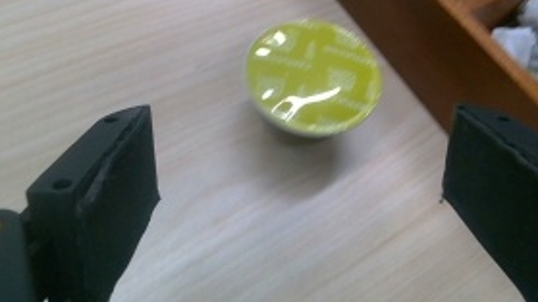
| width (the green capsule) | 51 millimetres |
